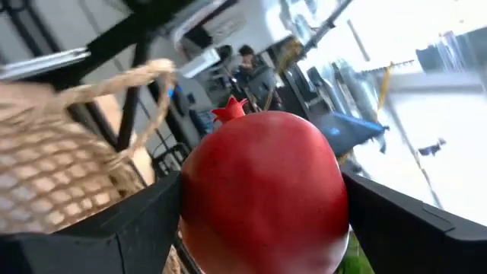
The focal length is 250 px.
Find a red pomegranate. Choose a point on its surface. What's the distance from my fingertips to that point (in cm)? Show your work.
Where the fingertips would meet: at (266, 181), depth ≈ 10.9 cm
Red pomegranate: at (262, 190), depth ≈ 8.4 cm
Ahead = object depth − fingertip depth = 8.4 − 10.9 = -2.5 cm
Right of the fingertips ≈ -0.4 cm
Down from the fingertips ≈ -0.1 cm
Distance = √(ahead² + right² + down²) = √((-2.5)² + (-0.4)² + (-0.1)²) = 2.5 cm
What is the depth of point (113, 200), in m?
0.314
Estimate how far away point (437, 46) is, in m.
2.288
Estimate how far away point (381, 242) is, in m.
0.080
